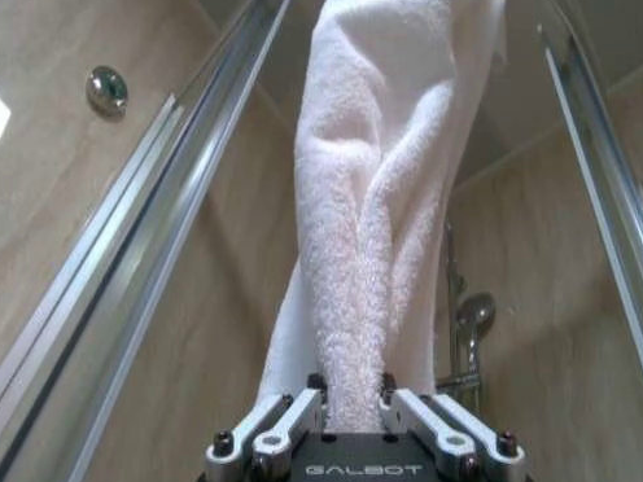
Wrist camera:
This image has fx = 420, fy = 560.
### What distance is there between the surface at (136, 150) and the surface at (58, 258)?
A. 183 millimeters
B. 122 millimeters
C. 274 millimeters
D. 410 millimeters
C. 274 millimeters

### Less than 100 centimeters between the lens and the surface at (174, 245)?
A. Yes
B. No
A. Yes

